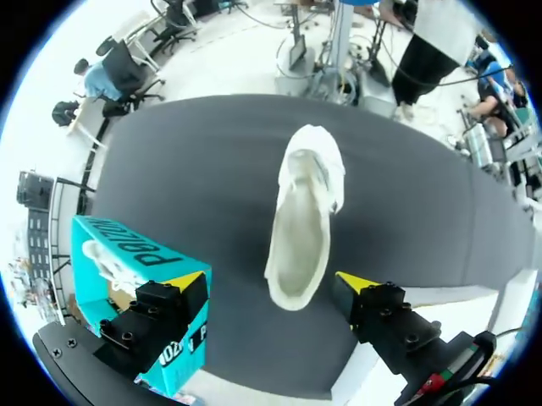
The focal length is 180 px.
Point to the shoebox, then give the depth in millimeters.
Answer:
(127, 263), 185 millimeters

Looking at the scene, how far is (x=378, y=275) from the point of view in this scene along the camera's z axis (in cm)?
26.9

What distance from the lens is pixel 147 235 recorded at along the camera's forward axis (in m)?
0.356

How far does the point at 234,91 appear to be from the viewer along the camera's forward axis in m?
1.279

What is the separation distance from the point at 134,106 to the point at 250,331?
238.1 centimetres

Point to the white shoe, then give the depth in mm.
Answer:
(306, 212), 211 mm

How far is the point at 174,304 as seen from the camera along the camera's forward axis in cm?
6.4

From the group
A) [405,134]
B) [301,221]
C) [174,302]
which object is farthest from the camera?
[405,134]

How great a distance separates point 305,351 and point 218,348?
19.1 centimetres

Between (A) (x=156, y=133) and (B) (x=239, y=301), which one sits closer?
(B) (x=239, y=301)

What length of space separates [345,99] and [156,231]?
1.221 m

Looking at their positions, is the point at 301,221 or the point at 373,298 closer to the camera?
the point at 373,298

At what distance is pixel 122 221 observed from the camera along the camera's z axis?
380 mm

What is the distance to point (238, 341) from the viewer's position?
0.959 feet

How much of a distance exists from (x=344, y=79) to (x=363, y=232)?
104.4 centimetres

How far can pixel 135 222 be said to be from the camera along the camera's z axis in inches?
14.51

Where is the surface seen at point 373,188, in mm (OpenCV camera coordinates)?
(186, -37, 292)

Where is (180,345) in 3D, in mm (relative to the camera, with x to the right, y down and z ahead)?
(-155, 232, 205)

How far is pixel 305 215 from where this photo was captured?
0.211m
